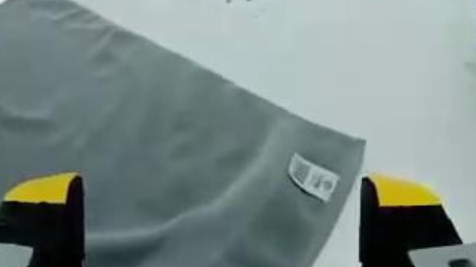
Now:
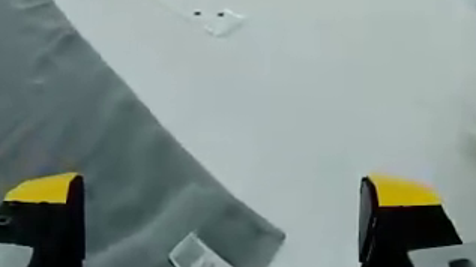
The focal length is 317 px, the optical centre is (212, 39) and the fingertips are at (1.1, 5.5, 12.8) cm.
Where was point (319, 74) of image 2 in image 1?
[343, 32]
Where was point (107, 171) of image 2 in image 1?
[204, 128]
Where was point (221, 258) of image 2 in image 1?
[325, 169]
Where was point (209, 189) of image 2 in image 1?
[294, 122]
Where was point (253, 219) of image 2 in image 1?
[337, 135]
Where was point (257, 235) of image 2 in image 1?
[345, 146]
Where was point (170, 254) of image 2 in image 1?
[288, 171]
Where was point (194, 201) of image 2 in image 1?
[286, 133]
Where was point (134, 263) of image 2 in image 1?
[257, 190]
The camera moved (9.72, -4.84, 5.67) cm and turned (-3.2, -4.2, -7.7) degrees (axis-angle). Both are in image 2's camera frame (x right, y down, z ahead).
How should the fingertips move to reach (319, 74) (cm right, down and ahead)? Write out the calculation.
Match in image 1: (343, 32)
Lens distortion: too large to triangulate
Depth ≈ 36.2 cm
Right of the camera ≈ 12.8 cm
Down from the camera ≈ 4.2 cm
Offset = (right, down, depth) − fingertips = (12.8, 4.2, 36.2) − (1.1, 5.5, 12.8) = (11.7, -1.3, 23.4) cm
Is that point where the fingertips would close? no
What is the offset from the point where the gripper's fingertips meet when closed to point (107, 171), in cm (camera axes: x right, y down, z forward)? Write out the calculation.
Match in image 1: (204, 128)
Lens distortion: too large to triangulate
Depth ≈ 25.5 cm
Right of the camera ≈ -9.4 cm
Down from the camera ≈ 11.9 cm
Offset = (right, down, depth) − fingertips = (-9.4, 11.9, 25.5) − (1.1, 5.5, 12.8) = (-10.5, 6.4, 12.7) cm
Is that point where the fingertips would close? no
